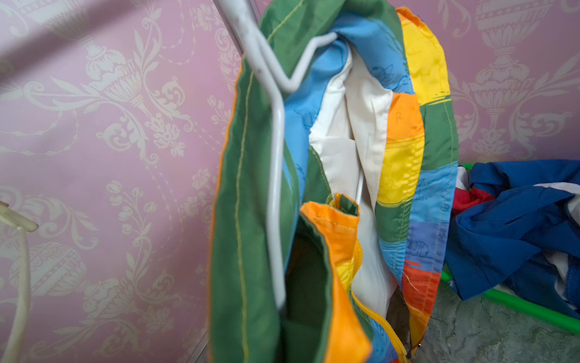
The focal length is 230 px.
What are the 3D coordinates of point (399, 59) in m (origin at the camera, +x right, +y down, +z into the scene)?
(0.070, -0.073, 0.148)

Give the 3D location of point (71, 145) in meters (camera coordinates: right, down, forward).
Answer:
(-0.355, -0.055, 0.354)

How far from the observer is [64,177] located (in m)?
0.354

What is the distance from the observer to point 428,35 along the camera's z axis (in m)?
0.176

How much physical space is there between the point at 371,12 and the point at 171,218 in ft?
1.680

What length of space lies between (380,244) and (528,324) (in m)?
0.387

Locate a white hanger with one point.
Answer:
[275, 190]

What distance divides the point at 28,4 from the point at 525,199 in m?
0.755

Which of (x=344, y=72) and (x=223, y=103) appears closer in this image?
(x=344, y=72)

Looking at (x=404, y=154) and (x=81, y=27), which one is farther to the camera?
(x=81, y=27)

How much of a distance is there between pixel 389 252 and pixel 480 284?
0.254 m

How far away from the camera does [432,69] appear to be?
0.179m

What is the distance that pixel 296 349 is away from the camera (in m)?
0.061

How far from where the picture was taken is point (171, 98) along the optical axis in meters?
0.456

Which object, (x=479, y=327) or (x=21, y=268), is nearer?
(x=21, y=268)

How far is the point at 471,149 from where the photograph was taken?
0.498m

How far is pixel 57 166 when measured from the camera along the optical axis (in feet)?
1.133

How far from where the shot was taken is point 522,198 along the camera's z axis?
35.1 cm
